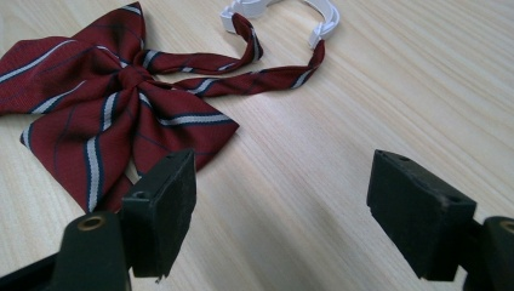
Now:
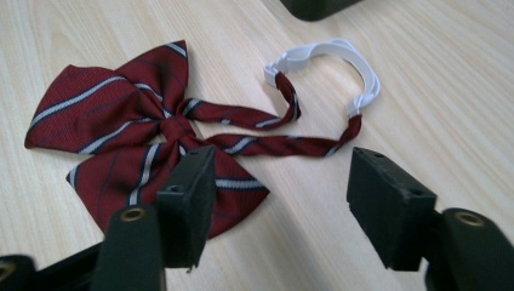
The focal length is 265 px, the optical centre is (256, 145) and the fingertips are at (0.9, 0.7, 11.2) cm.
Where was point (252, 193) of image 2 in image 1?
[221, 127]
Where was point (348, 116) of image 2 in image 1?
[312, 49]
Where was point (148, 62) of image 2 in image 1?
[102, 25]
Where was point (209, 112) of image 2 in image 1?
[168, 61]
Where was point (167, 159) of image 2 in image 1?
[127, 105]
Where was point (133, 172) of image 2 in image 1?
[91, 124]
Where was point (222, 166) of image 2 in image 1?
[185, 105]
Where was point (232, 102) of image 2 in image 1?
[191, 51]
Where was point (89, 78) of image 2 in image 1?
[41, 46]
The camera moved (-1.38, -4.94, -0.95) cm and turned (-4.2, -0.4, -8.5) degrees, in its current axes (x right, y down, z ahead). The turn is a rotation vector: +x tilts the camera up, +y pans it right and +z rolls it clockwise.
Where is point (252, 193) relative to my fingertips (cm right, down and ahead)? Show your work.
Same point in image 1: (221, 127)
Lens distortion: small
Without the rotation = (221, 127) rotated by (4.2, 0.4, 8.5) degrees = (227, 103)
Shift in y = 103 - 193 = -90 px
Pixels from centre = 103 - 145 = -42 px
Depth = (focal length * move down - pixels from centre * move ahead) / shift = (265 * (-4.94) - (-42) * (-0.95)) / (-90) = (-1309.1 - 39.9) / (-90) = -1349 / (-90) = 15.0 cm
Right of the camera = (x - centre x) * depth / focal length = (252 - 256) * 15.0 / 265 = -0.2 cm
Down from the camera = (y - centre y) * depth / focal length = (193 - 145) * 15.0 / 265 = 2.7 cm
Offset = (right, down, depth) - fingertips = (-0.2, 2.7, 15.0) - (0.9, 0.7, 11.2) = (-1.1, 2.0, 3.8) cm
If I closed now, would that point be between the fingertips? no
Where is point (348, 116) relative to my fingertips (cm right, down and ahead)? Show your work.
Same point in image 1: (312, 49)
Lens distortion: small
Without the rotation = (312, 49) rotated by (4.2, 0.4, 8.5) degrees = (331, 36)
Shift in y = 36 - 116 = -80 px
Pixels from centre = 36 - 145 = -109 px
Depth = (focal length * move down - pixels from centre * move ahead) / shift = (265 * (-4.94) - (-109) * (-0.95)) / (-80) = (-1309.1 - 103.55) / (-80) = -1412.65 / (-80) = 17.7 cm
Right of the camera = (x - centre x) * depth / focal length = (348 - 256) * 17.7 / 265 = 6.1 cm
Down from the camera = (y - centre y) * depth / focal length = (116 - 145) * 17.7 / 265 = -1.9 cm
Offset = (right, down, depth) - fingertips = (6.1, -1.9, 17.7) - (0.9, 0.7, 11.2) = (5.2, -2.6, 6.5) cm
If I closed now, would that point be between the fingertips? no
